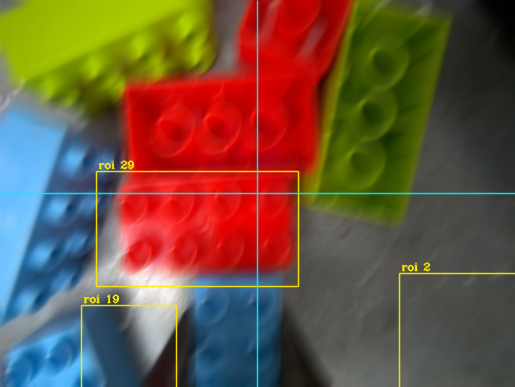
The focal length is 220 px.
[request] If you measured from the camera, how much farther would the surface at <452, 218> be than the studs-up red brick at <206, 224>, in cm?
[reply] About 3 centimetres.
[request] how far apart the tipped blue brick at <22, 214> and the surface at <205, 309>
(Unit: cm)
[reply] Just about 7 centimetres.
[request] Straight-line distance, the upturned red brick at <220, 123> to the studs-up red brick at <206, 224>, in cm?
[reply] I get 3 centimetres.
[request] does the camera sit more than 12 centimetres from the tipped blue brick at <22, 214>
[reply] no
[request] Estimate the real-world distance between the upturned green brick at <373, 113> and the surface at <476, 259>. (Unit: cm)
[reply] Around 8 centimetres, point to point.
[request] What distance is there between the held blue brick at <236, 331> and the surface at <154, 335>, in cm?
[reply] Looks like 5 centimetres.
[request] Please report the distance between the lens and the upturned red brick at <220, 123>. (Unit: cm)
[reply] 8 centimetres, roughly.
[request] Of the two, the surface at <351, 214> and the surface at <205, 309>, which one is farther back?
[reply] The surface at <351, 214> is the farther one.
